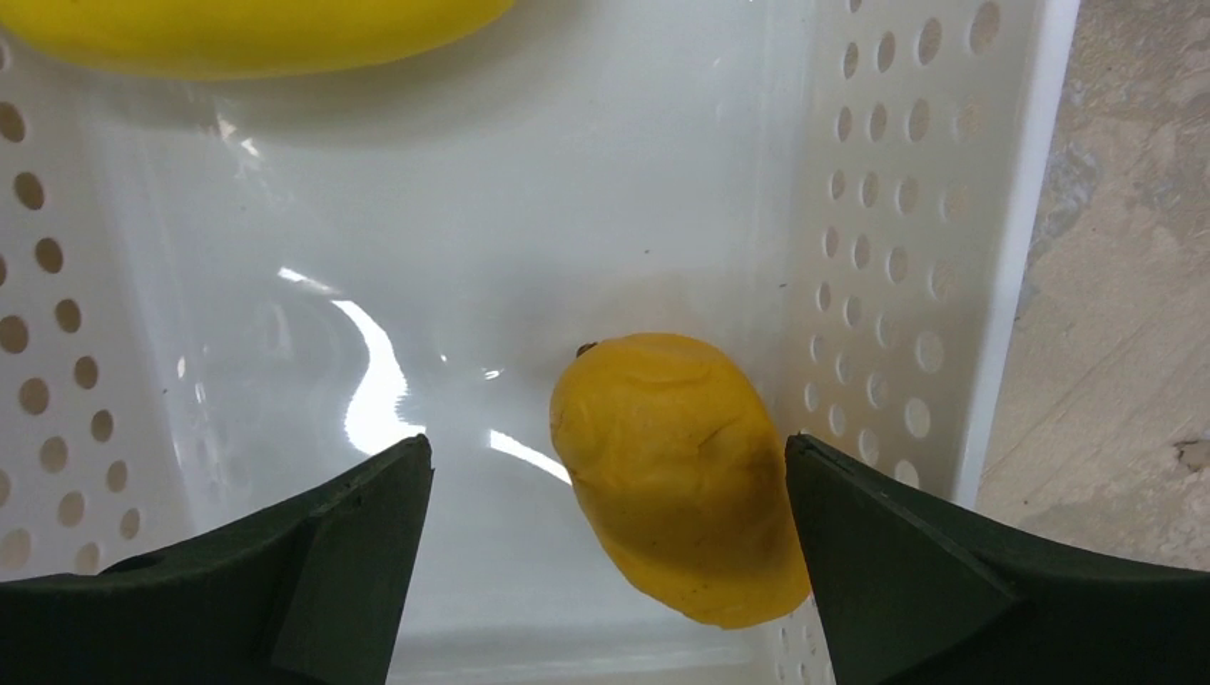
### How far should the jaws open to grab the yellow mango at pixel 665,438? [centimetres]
5.1 cm wide.

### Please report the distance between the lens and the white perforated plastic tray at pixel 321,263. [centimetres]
Estimated at 17.4 cm.

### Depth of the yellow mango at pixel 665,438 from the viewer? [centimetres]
14.2 cm or so.

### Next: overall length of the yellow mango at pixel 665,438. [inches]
3.2 in end to end.

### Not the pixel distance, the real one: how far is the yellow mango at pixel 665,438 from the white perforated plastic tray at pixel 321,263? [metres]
It's about 0.109 m.

